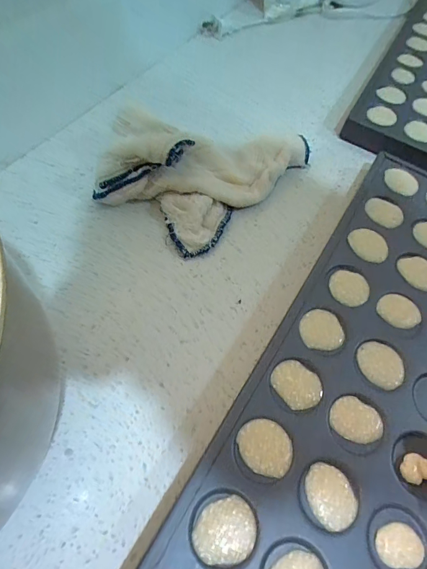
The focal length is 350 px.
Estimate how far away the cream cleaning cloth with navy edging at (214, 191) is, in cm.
31.9
